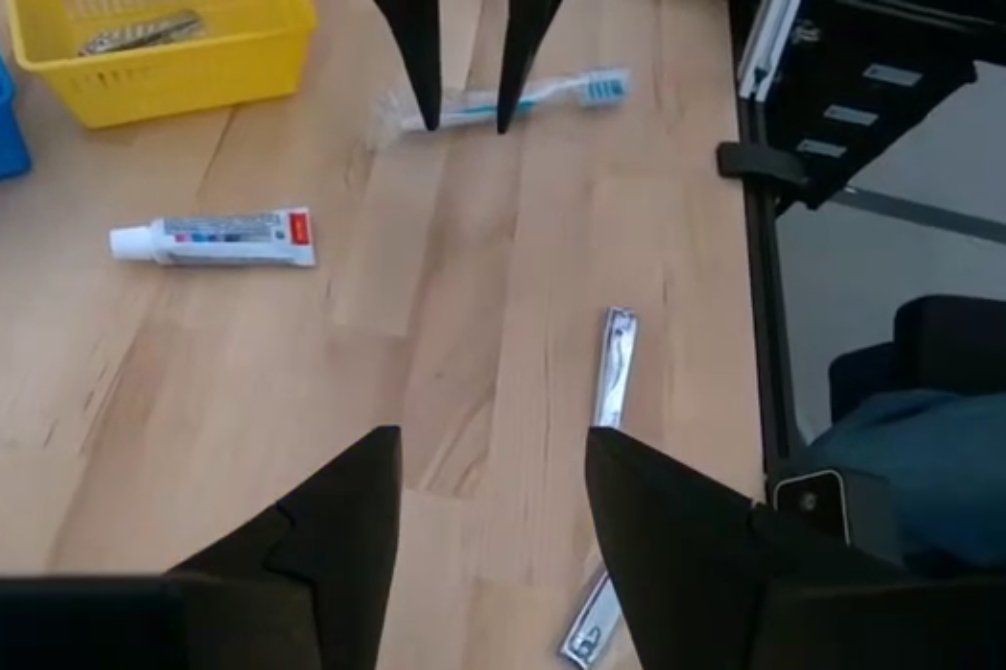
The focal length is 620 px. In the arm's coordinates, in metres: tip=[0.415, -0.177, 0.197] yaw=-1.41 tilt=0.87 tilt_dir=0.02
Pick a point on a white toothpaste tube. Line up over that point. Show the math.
White toothpaste tube: pixel (263, 239)
Going straight down, the gripper lands at: (391, 605)
Error right in the image ≈ -0.078 m
Error up in the image ≈ 0.178 m
Image right, in the arm's axes = (cos(yaw), sin(yaw)) = (cos(-1.41), sin(-1.41)) = (0.160, -0.987)
Image up, in the arm's axes = (-sin(yaw), cos(yaw)) = (0.987, 0.160)
Move = error right × image right + error up × image up = -0.078 × (0.160, -0.987) + 0.178 × (0.987, 0.160) = (0.163, 0.105) m
Target = tip + move = (0.415, -0.177) + (0.163, 0.105) = (0.578, -0.072) m
Distance to move = √(0.163² + 0.105²) = 0.194 m
Lined up to begin with (within 0.02 m)? 0.194 ≥ 0.02, so no
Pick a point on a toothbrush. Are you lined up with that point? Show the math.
Toothbrush: pixel (599, 89)
Going straight down, the gripper lands at: (391, 605)
Error right in the image ≈ 0.121 m
Error up in the image ≈ 0.318 m
Image right, in the arm's axes = (cos(yaw), sin(yaw)) = (cos(-1.41), sin(-1.41)) = (0.160, -0.987)
Image up, in the arm's axes = (-sin(yaw), cos(yaw)) = (0.987, 0.160)
Move = error right × image right + error up × image up = 0.121 × (0.160, -0.987) + 0.318 × (0.987, 0.160) = (0.333, -0.069) m
Target = tip + move = (0.415, -0.177) + (0.333, -0.069) = (0.748, -0.246) m
Distance to move = √(0.333² + (-0.069)²) = 0.340 m
Lined up (within 0.02 m)? 0.340 ≥ 0.02, so no
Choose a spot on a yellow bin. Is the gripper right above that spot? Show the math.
Yellow bin: pixel (237, 66)
Going straight down, the gripper lands at: (391, 605)
Error right in the image ≈ -0.105 m
Error up in the image ≈ 0.276 m
Image right, in the arm's axes = (cos(yaw), sin(yaw)) = (cos(-1.41), sin(-1.41)) = (0.160, -0.987)
Image up, in the arm's axes = (-sin(yaw), cos(yaw)) = (0.987, 0.160)
Move = error right × image right + error up × image up = -0.105 × (0.160, -0.987) + 0.276 × (0.987, 0.160) = (0.256, 0.148) m
Target = tip + move = (0.415, -0.177) + (0.256, 0.148) = (0.671, -0.029) m
Distance to move = √(0.256² + 0.148²) = 0.296 m
Lined up (within 0.02 m)? 0.296 ≥ 0.02, so no
